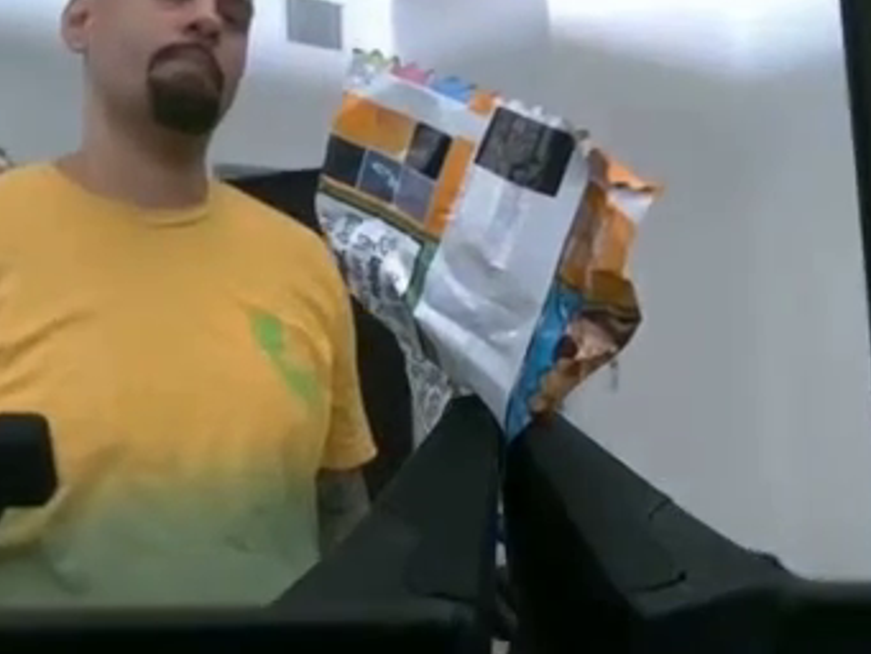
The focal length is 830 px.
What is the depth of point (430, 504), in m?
0.073
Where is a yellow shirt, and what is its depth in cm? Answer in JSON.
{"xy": [151, 325], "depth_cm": 62.0}
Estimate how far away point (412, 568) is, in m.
0.062
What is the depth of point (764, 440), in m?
3.270
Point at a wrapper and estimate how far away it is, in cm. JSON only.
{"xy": [481, 208], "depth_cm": 10.0}
